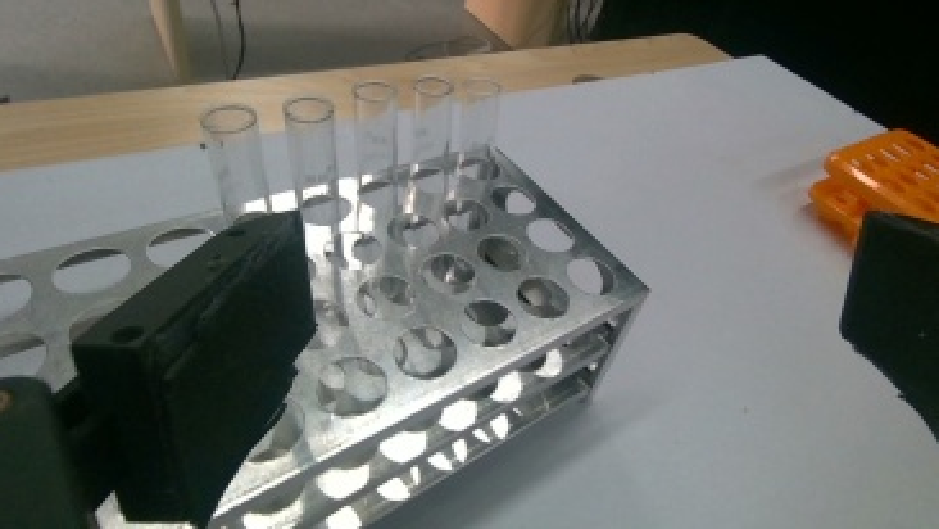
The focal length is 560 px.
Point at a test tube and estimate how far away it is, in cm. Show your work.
Location: (229, 121)
Opposite edges: (211, 168), (260, 156)
Apparent span = √((260 - 211)² + (168 - 156)²) = 50 px
Physical span ≈ 1.5 cm
Distance from the camera = focal length × physical span / apparent span = 560 × 1.5 / 50 = 16.8 cm
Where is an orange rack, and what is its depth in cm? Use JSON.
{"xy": [894, 175], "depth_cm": 38.4}
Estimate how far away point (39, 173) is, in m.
0.284
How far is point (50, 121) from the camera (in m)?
0.345
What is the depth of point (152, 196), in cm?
28.8
